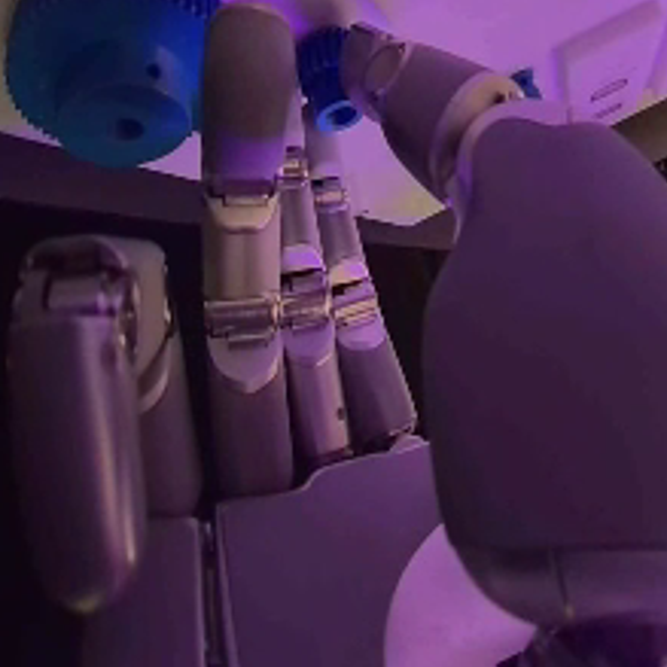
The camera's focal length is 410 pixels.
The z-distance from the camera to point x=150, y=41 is 8 centimetres.
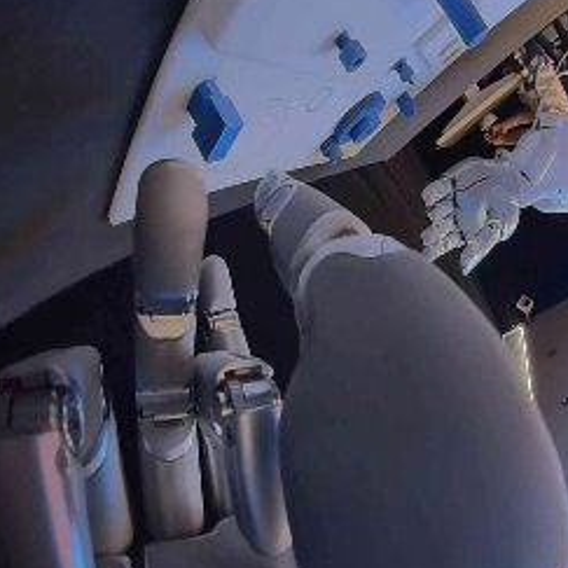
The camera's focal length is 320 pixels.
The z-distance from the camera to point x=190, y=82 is 13 centimetres.
